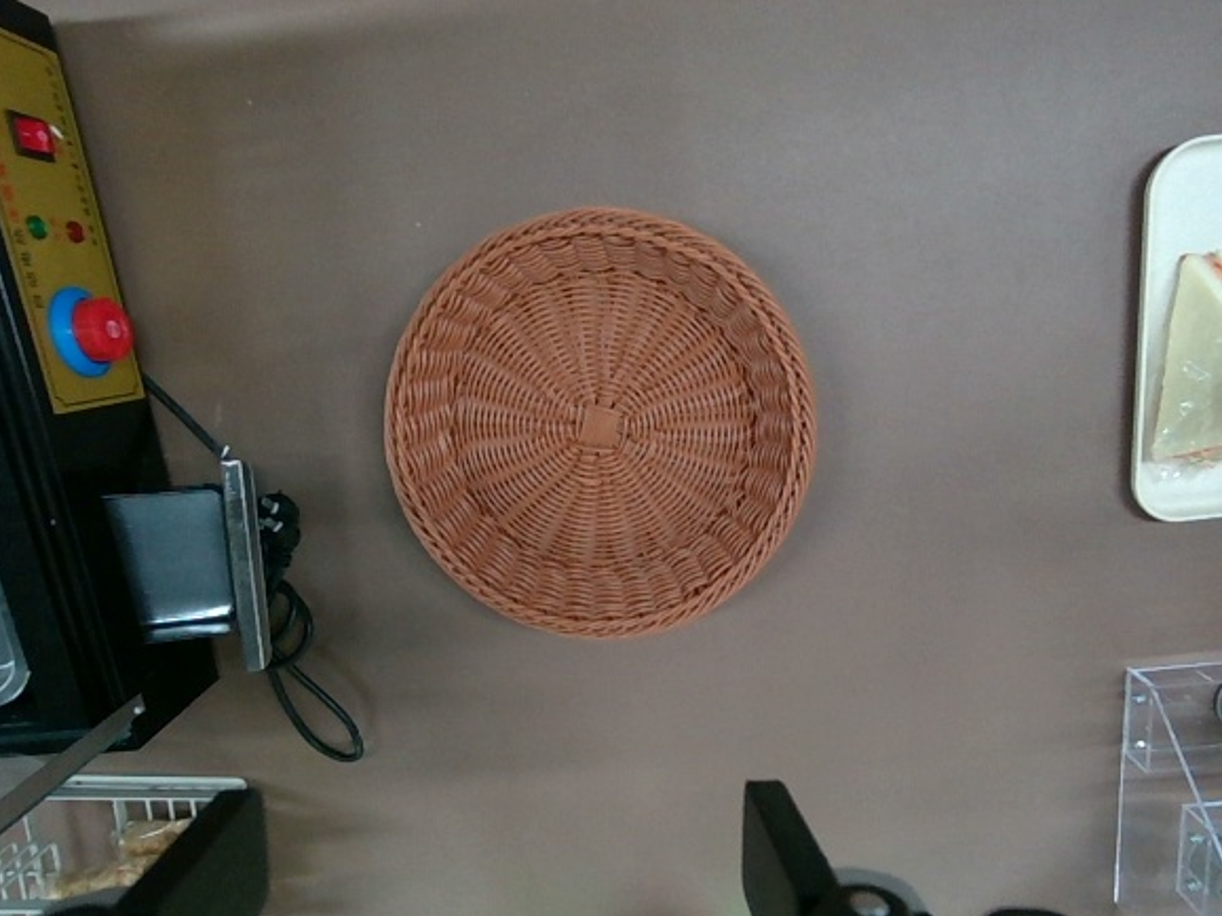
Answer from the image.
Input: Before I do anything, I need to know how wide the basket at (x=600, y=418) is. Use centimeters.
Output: Maybe 29.0 cm.
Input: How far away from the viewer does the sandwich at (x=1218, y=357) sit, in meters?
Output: Roughly 0.576 m from the viewpoint.
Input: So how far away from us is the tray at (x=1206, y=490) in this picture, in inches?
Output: Estimated at 23.7 in.
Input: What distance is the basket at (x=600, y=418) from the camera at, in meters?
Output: About 0.591 m.
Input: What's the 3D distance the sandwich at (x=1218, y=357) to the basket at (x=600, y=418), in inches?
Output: It comes to 17.3 in.
